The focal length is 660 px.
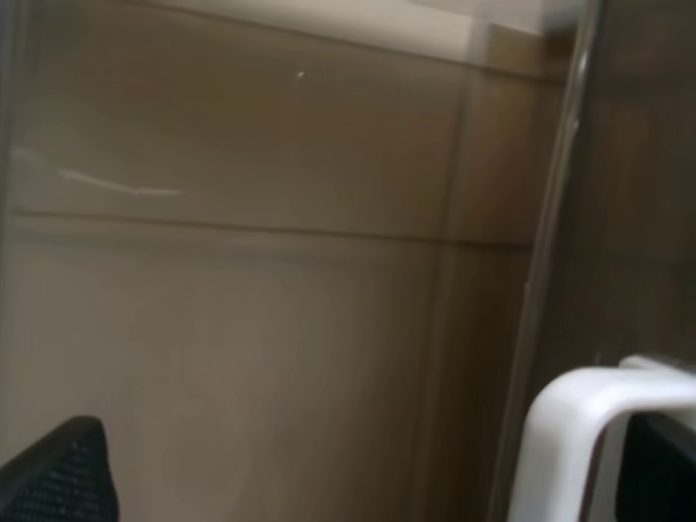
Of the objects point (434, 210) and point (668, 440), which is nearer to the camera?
point (668, 440)

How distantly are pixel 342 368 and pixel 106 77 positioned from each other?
0.416 ft

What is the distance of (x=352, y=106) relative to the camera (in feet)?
0.749

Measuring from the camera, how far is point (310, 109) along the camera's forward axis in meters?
0.223

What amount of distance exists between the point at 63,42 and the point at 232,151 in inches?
2.23

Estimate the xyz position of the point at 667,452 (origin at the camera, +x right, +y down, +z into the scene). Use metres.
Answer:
(0.046, 0.028, 0.097)

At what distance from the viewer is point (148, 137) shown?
205 millimetres

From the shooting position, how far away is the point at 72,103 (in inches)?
7.69

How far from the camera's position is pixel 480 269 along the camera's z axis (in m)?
0.259

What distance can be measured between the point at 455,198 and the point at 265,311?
0.082 meters

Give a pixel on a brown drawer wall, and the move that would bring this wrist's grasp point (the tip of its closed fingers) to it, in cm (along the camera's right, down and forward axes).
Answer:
(273, 273), offset (-2.9, -2.6, 11.0)

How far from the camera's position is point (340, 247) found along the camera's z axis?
23.8cm

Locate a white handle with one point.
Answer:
[587,436]

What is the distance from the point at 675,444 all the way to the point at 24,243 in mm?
178

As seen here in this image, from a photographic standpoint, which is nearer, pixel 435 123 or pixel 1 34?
pixel 1 34

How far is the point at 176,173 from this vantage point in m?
0.210

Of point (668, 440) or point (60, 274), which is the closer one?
point (668, 440)

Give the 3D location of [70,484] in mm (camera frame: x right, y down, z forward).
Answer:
(-38, 30, 91)

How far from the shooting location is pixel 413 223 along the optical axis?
24.6 cm
